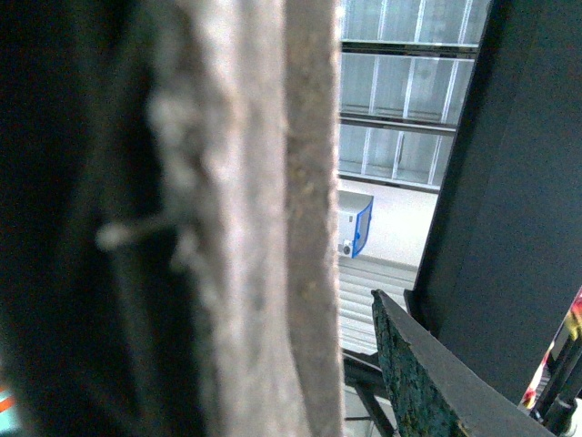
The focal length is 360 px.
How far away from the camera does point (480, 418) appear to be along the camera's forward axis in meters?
0.059

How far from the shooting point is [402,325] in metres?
0.083

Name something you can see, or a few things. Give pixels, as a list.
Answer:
- blurred pale band [264, 218]

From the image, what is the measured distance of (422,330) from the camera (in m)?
0.081

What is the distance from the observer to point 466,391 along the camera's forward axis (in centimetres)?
6.5

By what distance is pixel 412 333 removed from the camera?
80 mm
